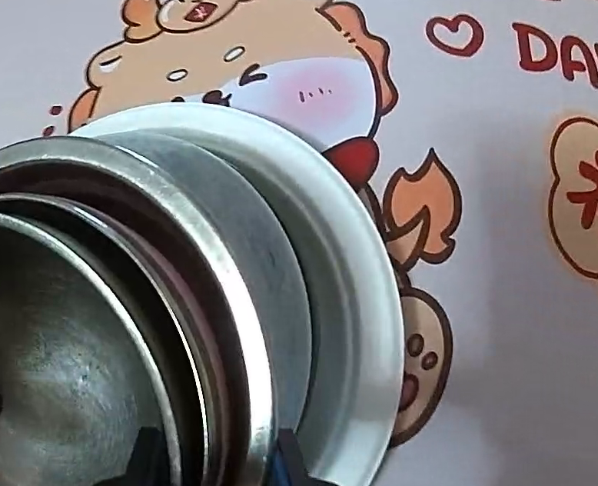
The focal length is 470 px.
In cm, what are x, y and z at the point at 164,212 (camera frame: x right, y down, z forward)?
(-3.3, -0.8, 11.5)

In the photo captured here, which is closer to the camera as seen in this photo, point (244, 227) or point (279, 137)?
point (244, 227)

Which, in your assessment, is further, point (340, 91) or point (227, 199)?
point (340, 91)

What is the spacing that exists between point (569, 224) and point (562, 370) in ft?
0.199

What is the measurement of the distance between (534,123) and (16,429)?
246 millimetres

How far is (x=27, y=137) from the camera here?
24.5 centimetres

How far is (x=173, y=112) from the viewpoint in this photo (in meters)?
0.205

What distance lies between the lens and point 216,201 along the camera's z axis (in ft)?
0.480

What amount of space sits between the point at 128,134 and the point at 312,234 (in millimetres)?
97

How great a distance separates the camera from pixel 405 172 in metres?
0.198

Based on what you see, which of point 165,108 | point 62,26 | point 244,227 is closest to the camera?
point 244,227

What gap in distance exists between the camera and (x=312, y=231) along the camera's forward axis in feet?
0.589

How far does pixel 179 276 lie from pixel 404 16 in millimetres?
187

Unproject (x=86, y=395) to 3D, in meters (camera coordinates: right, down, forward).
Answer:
(-0.066, 0.047, 0.130)

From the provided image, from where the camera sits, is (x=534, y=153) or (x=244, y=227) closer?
(x=244, y=227)

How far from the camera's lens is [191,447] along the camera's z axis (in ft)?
0.317

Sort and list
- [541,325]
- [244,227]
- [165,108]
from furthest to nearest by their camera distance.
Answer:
[165,108] → [541,325] → [244,227]

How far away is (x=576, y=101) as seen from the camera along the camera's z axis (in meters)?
0.194

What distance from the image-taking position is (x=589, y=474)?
0.498ft

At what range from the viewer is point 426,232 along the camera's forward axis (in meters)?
0.190

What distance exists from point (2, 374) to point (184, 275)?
0.080 m

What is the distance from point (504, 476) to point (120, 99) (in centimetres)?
25.9

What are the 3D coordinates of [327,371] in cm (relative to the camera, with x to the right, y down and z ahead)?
(1.1, 4.6, 16.5)
